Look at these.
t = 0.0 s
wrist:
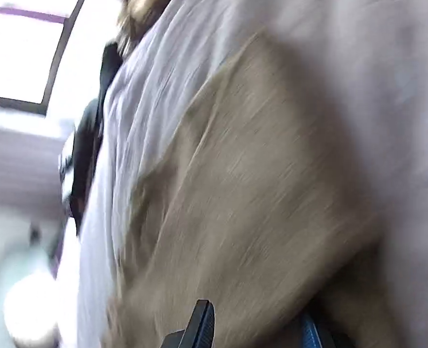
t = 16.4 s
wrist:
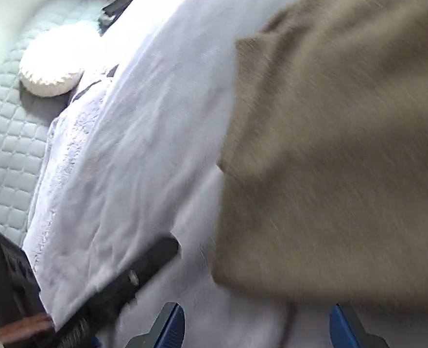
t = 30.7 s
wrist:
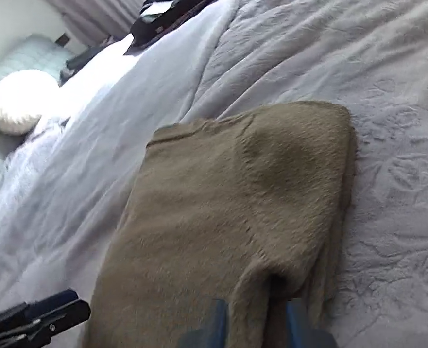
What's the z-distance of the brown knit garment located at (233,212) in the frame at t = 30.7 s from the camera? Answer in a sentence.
Looking through the camera, the brown knit garment located at (233,212) in the frame at t = 30.7 s is about 20.4 cm away.
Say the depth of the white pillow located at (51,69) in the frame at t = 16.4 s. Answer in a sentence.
The white pillow located at (51,69) in the frame at t = 16.4 s appears at a camera distance of 106.5 cm.
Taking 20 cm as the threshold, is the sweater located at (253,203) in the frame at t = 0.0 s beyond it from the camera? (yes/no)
no
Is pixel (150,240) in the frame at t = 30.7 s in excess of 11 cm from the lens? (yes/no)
yes
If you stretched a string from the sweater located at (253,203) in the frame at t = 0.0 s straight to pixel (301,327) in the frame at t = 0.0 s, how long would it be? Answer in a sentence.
The Euclidean distance from the sweater located at (253,203) in the frame at t = 0.0 s to pixel (301,327) in the frame at t = 0.0 s measures 5.6 cm.
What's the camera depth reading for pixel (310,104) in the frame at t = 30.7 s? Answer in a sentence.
The camera is separated from pixel (310,104) in the frame at t = 30.7 s by 24.6 cm.
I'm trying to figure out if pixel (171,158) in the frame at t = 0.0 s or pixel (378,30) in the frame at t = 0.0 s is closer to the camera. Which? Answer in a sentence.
Of pixel (171,158) in the frame at t = 0.0 s and pixel (378,30) in the frame at t = 0.0 s, the shallower in depth is pixel (378,30) in the frame at t = 0.0 s.
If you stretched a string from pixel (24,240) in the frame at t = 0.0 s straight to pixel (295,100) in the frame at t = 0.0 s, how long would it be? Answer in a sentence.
Pixel (295,100) in the frame at t = 0.0 s lies at a distance from pixel (24,240) in the frame at t = 0.0 s of about 238.3 cm.
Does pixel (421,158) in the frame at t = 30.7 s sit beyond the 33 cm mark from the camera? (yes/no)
no
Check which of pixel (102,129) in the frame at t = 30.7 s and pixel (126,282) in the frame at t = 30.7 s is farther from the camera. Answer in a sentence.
From the camera's viewpoint, the farther of pixel (102,129) in the frame at t = 30.7 s and pixel (126,282) in the frame at t = 30.7 s is pixel (102,129) in the frame at t = 30.7 s.
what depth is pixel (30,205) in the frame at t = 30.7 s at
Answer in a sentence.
The depth of pixel (30,205) in the frame at t = 30.7 s is 60.7 cm.
